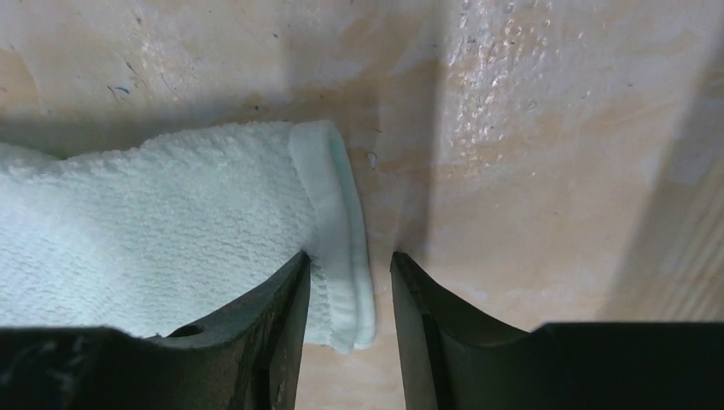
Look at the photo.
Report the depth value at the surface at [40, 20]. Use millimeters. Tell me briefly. The depth of the surface at [40, 20] is 105 millimeters.
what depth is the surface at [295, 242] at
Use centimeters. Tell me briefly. The range from the camera to the surface at [295, 242] is 14 centimeters.
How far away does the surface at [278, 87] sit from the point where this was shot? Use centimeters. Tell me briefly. The surface at [278, 87] appears at a camera distance of 11 centimeters.
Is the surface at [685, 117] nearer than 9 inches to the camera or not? yes
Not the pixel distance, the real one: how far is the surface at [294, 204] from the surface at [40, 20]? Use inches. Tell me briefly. The Euclidean distance from the surface at [294, 204] to the surface at [40, 20] measures 4 inches.
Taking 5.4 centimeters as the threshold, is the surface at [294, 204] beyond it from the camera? yes
